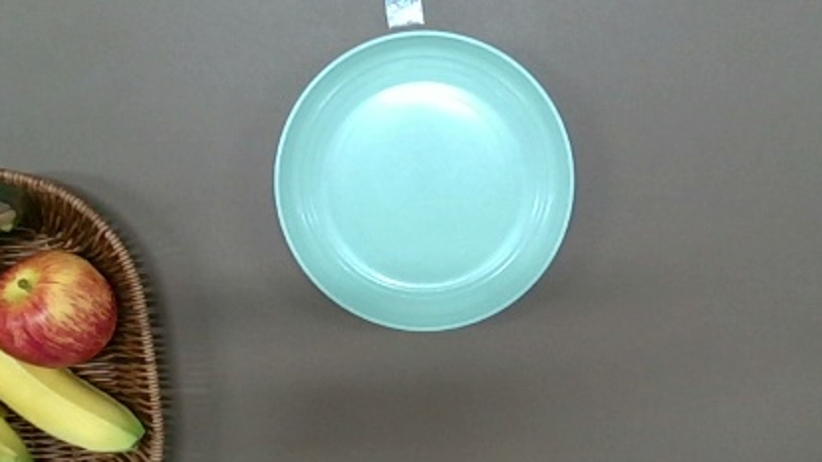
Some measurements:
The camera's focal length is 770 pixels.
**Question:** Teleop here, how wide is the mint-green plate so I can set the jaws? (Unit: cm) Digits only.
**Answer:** 19.7

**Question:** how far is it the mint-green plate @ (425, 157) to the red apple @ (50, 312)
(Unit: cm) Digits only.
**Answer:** 26.1

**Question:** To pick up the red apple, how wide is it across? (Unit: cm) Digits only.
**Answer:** 7.6

